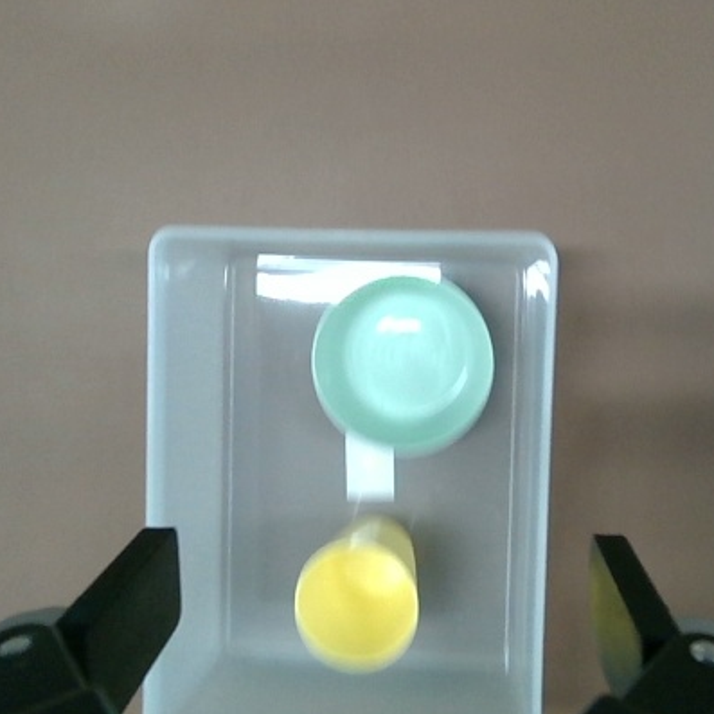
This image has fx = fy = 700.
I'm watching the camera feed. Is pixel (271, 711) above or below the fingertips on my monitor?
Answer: Below
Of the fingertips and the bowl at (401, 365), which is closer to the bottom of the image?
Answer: The fingertips
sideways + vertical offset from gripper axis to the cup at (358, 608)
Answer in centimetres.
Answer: Left 3.6 centimeters, then down 15.2 centimeters
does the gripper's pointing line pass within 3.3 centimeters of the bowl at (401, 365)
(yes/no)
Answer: Yes
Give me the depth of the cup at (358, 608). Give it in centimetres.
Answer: 44.3 centimeters
